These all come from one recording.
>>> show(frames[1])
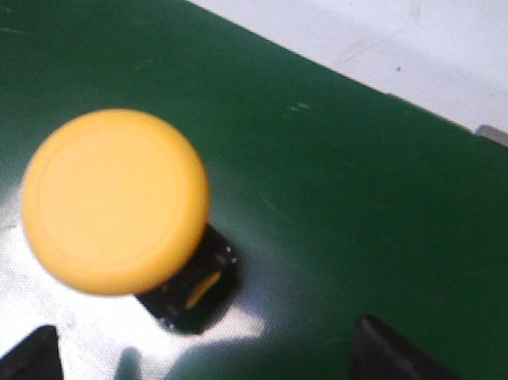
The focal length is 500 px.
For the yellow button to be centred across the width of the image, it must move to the right.
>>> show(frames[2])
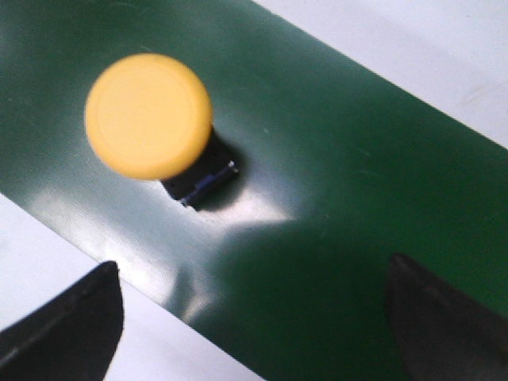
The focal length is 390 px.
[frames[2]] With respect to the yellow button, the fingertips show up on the right side of the frame.
